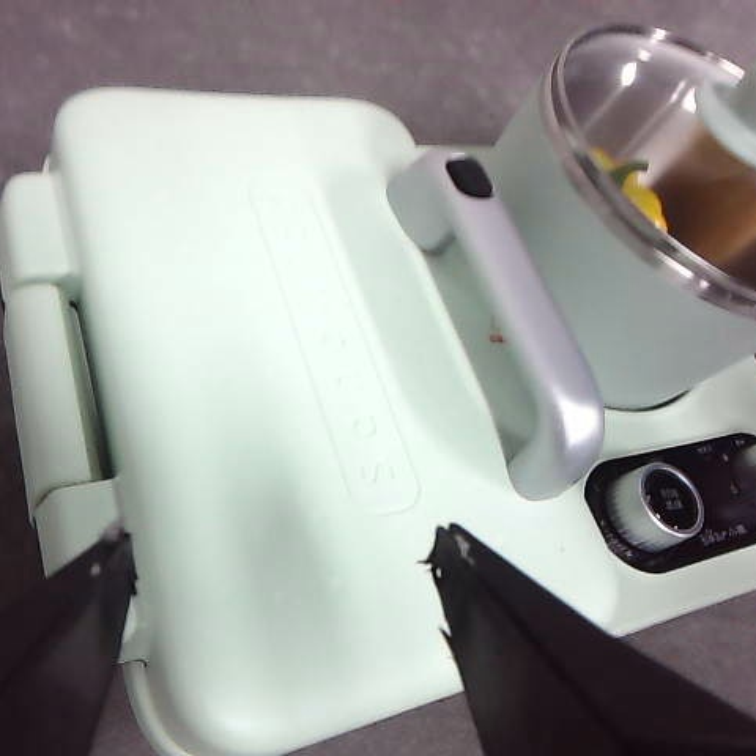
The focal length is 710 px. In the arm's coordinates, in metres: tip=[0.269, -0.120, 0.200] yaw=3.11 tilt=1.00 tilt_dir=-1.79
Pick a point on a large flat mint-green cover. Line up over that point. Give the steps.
Large flat mint-green cover: at (244, 394)
Going straight down, the gripper lands at: (201, 646)
Gap right in the picture ≈ 0.007 m
Gap up in the picture ≈ 0.080 m
Picture right, in the arm's axes = (cos(yaw), sin(yaw)) = (cos(3.11), sin(3.11)) = (-1.000, 0.032)
Picture up, in the arm's axes = (-sin(yaw), cos(yaw)) = (-0.032, -1.000)
Move = gap right · picture right + gap up · picture up = 0.007 · (-1.000, 0.032) + 0.080 · (-0.032, -1.000) = (-0.010, -0.080) m
New position = tip + move = (0.269, -0.120) + (-0.010, -0.080) = (0.259, -0.200) m
Distance to move = √((-0.010)² + (-0.080)²) = 0.081 m
Lined up already (within 0.02 m)? 0.081 ≥ 0.02, so no
